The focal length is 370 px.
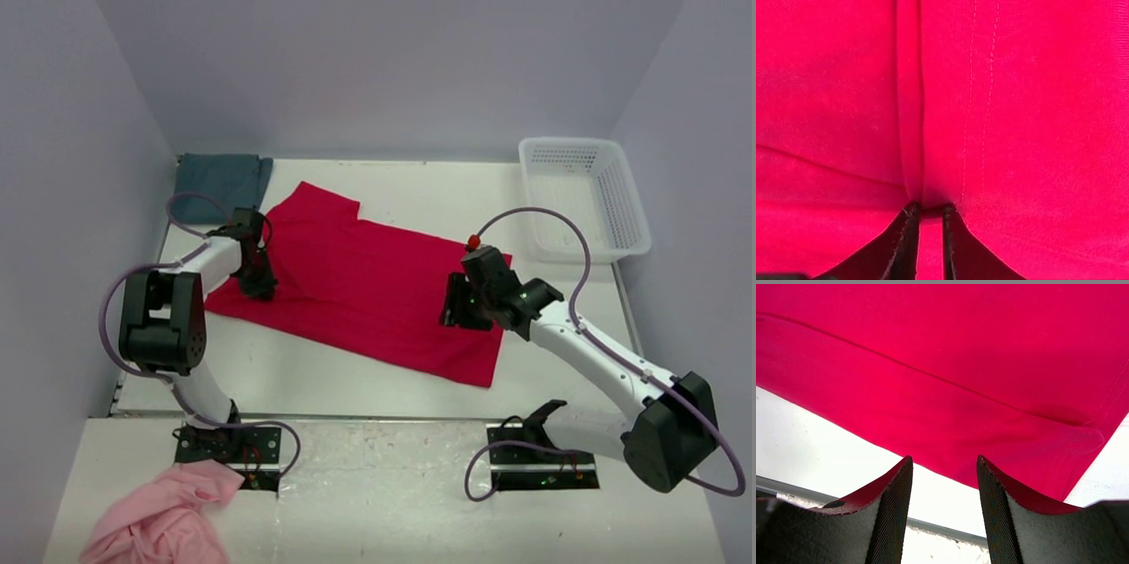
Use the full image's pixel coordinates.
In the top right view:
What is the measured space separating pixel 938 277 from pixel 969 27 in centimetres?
11.4

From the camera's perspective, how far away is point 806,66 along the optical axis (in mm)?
116

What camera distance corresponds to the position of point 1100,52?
0.118 metres

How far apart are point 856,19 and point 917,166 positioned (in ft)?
0.176

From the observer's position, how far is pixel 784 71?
0.379 ft

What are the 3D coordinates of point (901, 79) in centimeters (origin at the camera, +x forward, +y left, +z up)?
(11.9, 1.3, 1.9)

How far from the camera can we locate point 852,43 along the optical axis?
0.375 ft

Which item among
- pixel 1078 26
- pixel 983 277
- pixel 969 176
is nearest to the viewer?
pixel 983 277

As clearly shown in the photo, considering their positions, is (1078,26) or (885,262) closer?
(885,262)

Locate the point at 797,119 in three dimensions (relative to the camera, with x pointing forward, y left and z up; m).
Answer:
(0.125, 0.048, 0.007)

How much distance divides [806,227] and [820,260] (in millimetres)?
19

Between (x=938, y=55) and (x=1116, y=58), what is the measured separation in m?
0.057

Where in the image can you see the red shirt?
(1018, 76)

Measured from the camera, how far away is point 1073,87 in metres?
0.124

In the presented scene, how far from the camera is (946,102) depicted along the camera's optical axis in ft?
0.405

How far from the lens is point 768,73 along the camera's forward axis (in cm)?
11.5

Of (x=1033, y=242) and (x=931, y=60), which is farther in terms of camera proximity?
(x=1033, y=242)

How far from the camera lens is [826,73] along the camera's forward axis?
11.8 cm
